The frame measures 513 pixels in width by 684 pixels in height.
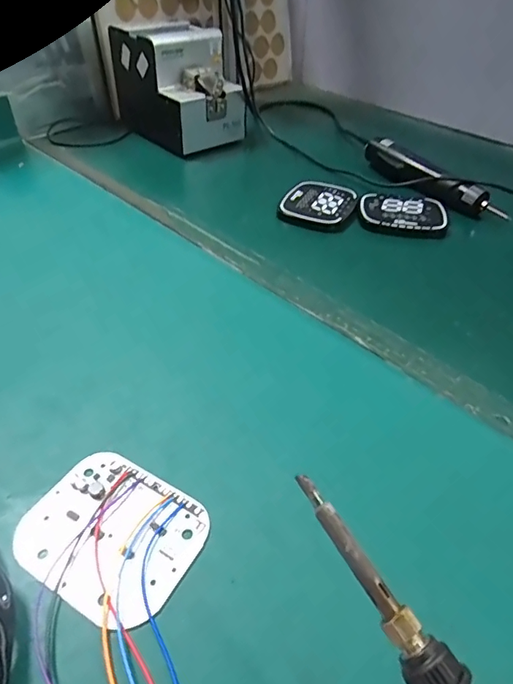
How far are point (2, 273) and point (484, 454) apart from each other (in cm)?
48.6

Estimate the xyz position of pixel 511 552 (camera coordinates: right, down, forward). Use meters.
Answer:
(0.194, 0.160, 0.358)

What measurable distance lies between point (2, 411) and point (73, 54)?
2.327 ft

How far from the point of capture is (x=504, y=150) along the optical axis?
31.16 inches

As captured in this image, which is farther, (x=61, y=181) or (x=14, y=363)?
(x=61, y=181)

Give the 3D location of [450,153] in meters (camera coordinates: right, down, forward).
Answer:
(0.344, -0.335, 0.833)

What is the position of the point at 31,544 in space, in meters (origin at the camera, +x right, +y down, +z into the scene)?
(-0.132, 0.119, 0.276)

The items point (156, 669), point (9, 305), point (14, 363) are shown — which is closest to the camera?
point (156, 669)

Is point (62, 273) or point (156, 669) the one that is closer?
point (156, 669)

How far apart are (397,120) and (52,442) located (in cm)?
82.2

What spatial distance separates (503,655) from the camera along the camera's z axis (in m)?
0.356

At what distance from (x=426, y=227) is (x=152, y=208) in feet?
1.108

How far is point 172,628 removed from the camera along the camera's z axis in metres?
0.247

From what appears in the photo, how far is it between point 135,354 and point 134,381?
0.110ft

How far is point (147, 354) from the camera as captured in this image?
407 millimetres

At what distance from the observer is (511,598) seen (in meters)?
0.357

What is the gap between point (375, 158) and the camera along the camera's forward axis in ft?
2.260

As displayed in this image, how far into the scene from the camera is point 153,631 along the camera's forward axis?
24.5 cm

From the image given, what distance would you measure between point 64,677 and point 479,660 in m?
0.309

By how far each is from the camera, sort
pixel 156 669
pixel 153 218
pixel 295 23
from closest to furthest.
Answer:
pixel 156 669
pixel 153 218
pixel 295 23

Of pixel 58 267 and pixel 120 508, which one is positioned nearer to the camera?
pixel 120 508

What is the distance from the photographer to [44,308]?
458 mm

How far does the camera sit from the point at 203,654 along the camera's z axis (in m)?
0.239
